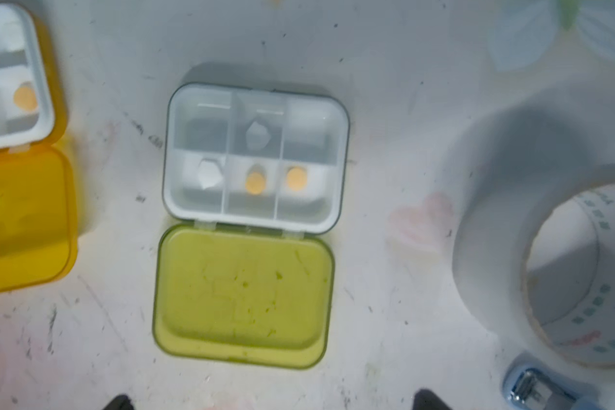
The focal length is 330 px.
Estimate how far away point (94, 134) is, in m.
0.19
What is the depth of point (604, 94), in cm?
18.9
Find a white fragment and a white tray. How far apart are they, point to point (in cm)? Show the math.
White fragment: at (210, 170), depth ~ 17.9 cm
White tray: at (213, 114), depth ~ 18.0 cm
Offset in the image plane ~ 2.9 cm
Depth offset = 18.0 - 17.9 = 0.1 cm
Total distance = sqrt(offset in the image plane**2 + depth offset**2) = sqrt(2.9**2 + 0.1**2) = 2.9 cm
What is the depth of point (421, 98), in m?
0.19
